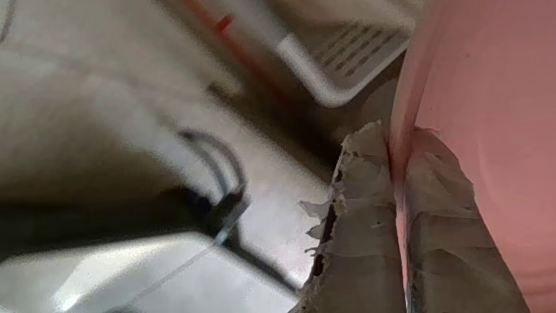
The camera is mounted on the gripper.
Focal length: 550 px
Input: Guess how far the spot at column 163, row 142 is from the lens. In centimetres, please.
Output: I'd say 72.7 centimetres.
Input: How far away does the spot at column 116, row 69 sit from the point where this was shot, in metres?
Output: Depth: 0.667 metres.
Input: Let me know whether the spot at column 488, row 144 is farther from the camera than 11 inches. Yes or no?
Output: No.
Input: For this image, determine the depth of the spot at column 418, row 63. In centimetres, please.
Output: The camera is 12.1 centimetres from the spot at column 418, row 63.
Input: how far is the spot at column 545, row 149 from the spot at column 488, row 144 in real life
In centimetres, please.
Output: I get 2.5 centimetres.
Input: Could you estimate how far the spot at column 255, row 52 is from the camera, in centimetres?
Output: 65.2 centimetres, roughly.
